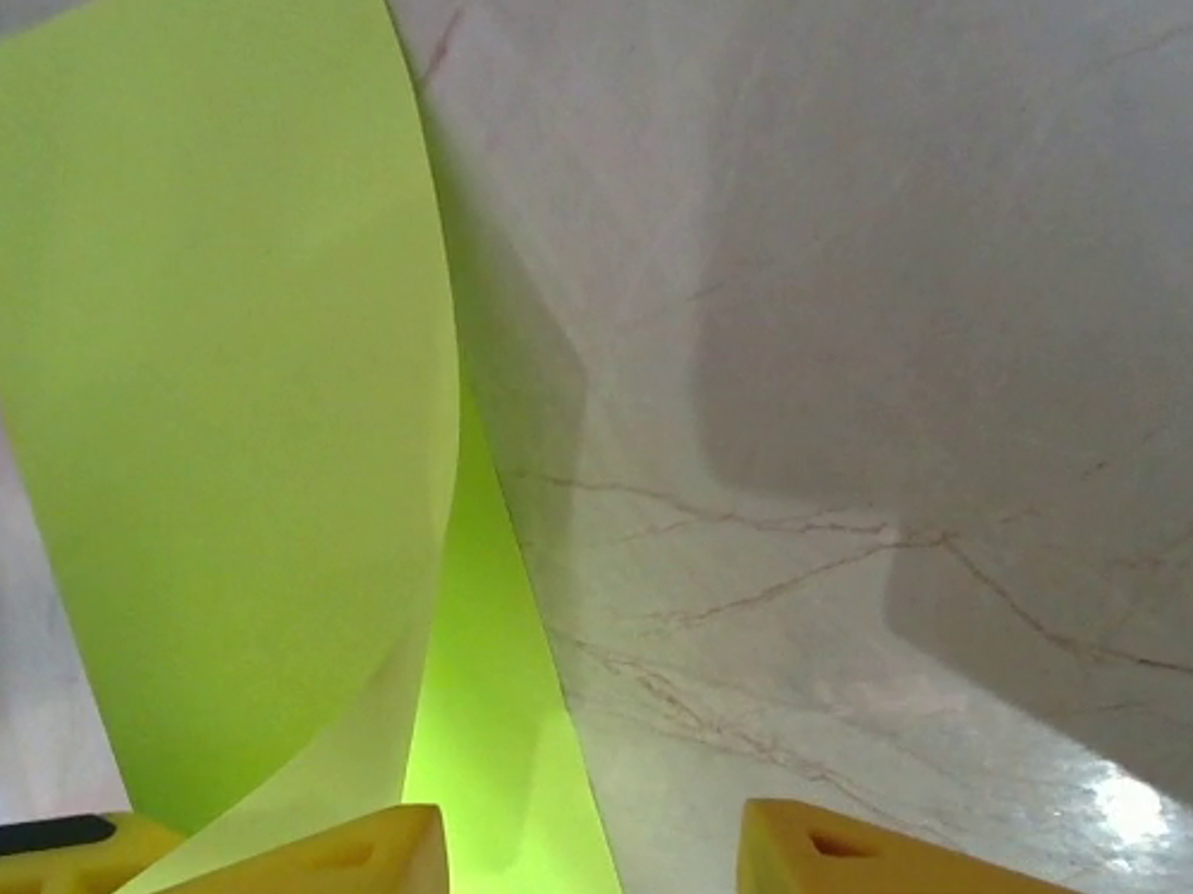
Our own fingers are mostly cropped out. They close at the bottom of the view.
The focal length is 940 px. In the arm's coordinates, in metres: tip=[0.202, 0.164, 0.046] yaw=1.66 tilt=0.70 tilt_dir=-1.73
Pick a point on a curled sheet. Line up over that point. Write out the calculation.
Curled sheet: at (225, 402)
Where the gripper would land: (772, 704)
Error right in the image ≈ -0.107 m
Error up in the image ≈ 0.028 m
Image right, in the arm's axes = (cos(yaw), sin(yaw)) = (cos(1.66), sin(1.66)) = (-0.089, 0.996)
Image up, in the arm's axes = (-sin(yaw), cos(yaw)) = (-0.996, -0.089)
Move = error right × image right + error up × image up = -0.107 × (-0.089, 0.996) + 0.028 × (-0.996, -0.089) = (-0.018, -0.109) m
New position = tip + move = (0.202, 0.164) + (-0.018, -0.109) = (0.184, 0.055) m
Length of the move = √((-0.018)² + (-0.109)²) = 0.110 m
Already lined up (within 0.02 m)? 0.110 ≥ 0.02, so no
